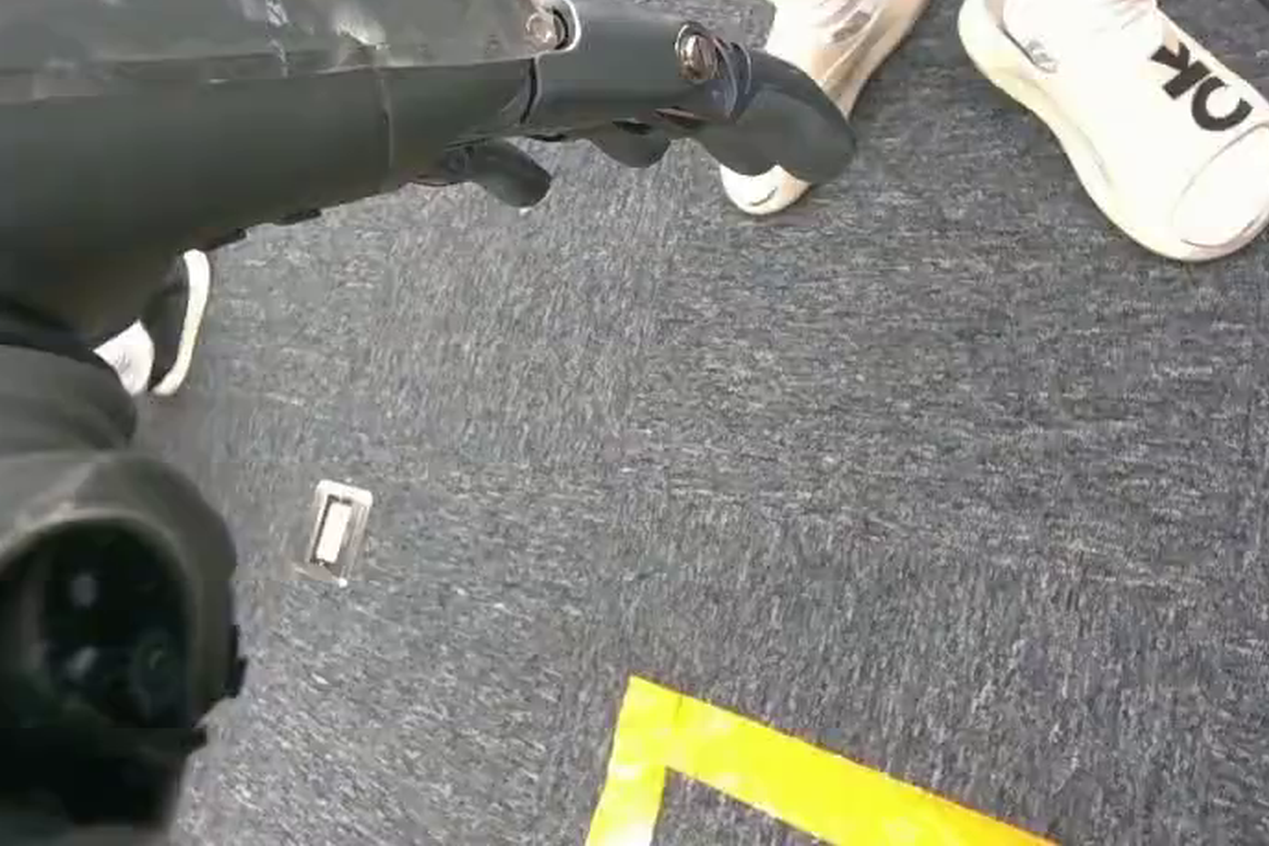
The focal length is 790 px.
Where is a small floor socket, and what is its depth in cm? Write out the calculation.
Pixel: (342, 504)
Opposite edges: (324, 579), (347, 484)
Size in pixels = √((347 − 324)² + (579 − 484)²) = 98 px
Physical size ≈ 12.1 cm
Depth = focal length × physical size / size in pixels = 790 × 12.1 / 98 = 97.5 cm
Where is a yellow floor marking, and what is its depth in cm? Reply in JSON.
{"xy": [819, 791], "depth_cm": 59.9}
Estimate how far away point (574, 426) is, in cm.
82.4
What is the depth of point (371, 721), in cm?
87.1
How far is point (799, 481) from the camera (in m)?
0.67
